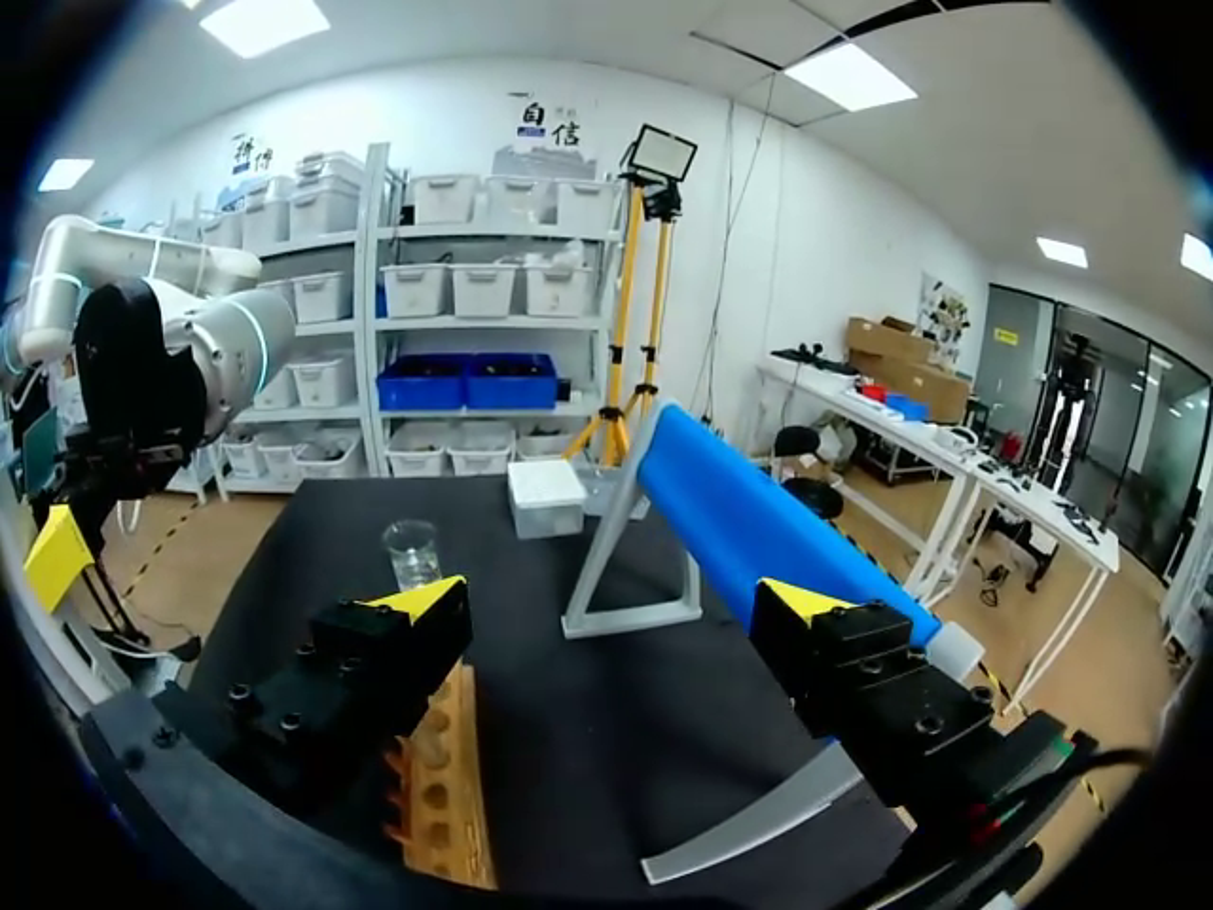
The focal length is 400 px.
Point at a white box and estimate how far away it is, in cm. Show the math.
Pixel: (544, 488)
Opposite edges: (510, 502), (583, 495)
Size in the image = √((583 − 510)² + (502 − 495)²) = 73 px
Actual size ≈ 10.6 cm
Depth = focal length × actual size ÷ size in the image = 400 × 10.6 ÷ 73 = 58.1 cm
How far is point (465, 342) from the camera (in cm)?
216.8
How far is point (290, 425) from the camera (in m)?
1.763
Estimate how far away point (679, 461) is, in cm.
28.4
